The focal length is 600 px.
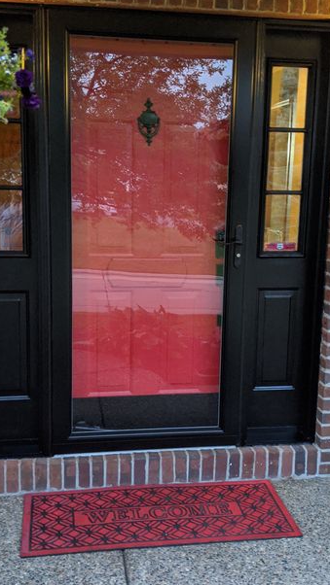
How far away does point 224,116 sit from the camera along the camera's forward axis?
3.11 meters

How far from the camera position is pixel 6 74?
5.66 ft

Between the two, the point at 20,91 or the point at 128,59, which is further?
the point at 128,59

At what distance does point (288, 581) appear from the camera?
238cm

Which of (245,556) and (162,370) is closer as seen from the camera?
(245,556)

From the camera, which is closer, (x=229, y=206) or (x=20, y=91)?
(x=20, y=91)

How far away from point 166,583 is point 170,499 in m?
0.62

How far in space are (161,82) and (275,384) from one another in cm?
173

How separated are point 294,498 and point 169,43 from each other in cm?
238

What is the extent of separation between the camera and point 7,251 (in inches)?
118

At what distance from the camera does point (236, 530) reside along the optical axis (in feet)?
8.92

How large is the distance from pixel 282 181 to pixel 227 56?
0.69 metres

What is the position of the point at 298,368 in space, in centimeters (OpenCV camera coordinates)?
(74, 43, 333)

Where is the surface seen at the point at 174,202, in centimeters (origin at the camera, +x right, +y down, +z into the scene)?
(5, -48, 317)

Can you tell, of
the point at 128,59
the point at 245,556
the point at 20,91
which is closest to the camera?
the point at 20,91

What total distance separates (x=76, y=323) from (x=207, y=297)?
28.4 inches

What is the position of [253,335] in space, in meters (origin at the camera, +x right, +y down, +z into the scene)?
(0.48, 0.23, 3.24)

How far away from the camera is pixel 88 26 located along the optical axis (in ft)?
9.39

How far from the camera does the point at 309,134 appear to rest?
3.12 m

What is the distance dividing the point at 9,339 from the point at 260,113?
1717 millimetres

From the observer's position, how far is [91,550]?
8.36 feet

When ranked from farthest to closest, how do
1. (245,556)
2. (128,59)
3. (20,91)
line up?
(128,59) → (245,556) → (20,91)

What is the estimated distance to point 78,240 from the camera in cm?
311
